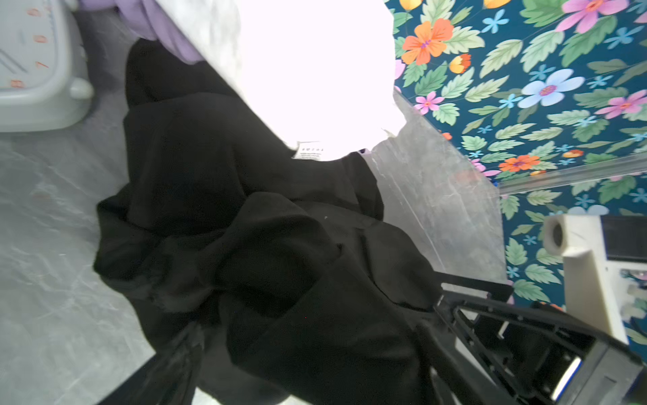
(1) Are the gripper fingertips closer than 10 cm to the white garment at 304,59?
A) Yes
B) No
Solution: B
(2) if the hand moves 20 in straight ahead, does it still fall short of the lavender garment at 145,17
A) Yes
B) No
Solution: B
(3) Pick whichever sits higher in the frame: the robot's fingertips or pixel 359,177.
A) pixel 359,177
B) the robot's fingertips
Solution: A
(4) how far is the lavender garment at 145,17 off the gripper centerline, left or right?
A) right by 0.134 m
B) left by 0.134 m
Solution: B
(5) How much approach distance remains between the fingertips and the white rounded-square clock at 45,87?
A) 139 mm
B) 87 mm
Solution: B
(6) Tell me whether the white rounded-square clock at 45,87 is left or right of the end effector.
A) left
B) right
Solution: A
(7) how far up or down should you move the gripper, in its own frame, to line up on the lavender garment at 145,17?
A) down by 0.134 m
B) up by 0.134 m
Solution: B
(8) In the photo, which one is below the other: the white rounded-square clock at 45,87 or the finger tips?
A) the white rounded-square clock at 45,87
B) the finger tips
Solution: B
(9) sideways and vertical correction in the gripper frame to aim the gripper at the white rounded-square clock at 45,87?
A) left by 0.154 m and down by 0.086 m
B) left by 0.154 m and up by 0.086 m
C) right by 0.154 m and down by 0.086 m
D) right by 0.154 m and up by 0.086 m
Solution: B
